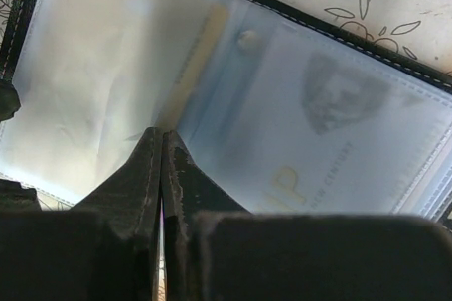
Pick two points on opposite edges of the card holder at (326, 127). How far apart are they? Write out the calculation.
Real span ≈ 15.9 cm
Edges: (6, 31), (441, 215)
Span in pixels = sqrt((441 - 6)^2 + (215 - 31)^2) = 472 px
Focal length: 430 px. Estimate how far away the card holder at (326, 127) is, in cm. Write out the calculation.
Depth = focal length * real span / span in pixels = 430 * 15.9 / 472 = 14.5 cm
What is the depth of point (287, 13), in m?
0.14
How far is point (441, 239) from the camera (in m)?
0.03
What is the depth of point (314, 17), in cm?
13.4
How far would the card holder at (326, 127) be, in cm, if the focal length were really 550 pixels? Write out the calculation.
Depth = focal length * real span / span in pixels = 550 * 15.9 / 472 = 18.5 cm
